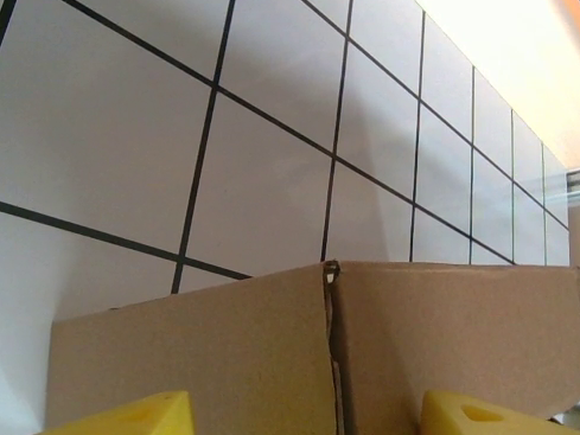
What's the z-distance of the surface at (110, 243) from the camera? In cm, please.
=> Estimated at 21.1 centimeters.
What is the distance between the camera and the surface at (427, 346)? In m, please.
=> Roughly 0.098 meters.
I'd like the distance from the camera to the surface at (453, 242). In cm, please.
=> It's about 42.7 centimeters away.
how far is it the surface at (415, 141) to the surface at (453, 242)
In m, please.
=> About 0.100 meters apart.
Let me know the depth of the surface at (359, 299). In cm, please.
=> Roughly 8.7 centimeters.
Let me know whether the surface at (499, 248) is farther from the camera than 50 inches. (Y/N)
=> N
